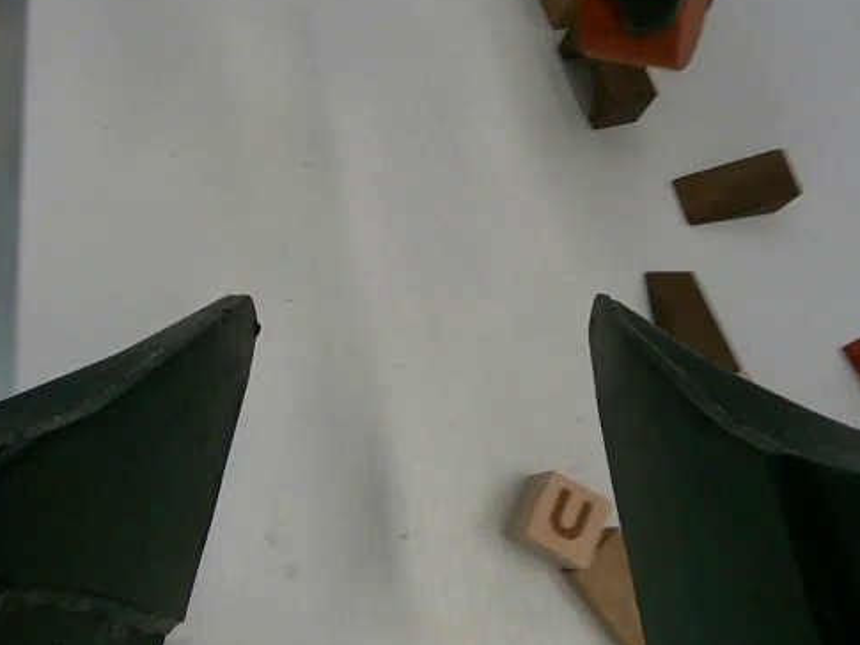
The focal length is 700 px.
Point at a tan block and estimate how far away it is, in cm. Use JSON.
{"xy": [561, 516], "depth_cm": 28.5}
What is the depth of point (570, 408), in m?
0.34
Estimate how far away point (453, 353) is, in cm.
33.5
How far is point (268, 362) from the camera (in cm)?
31.7
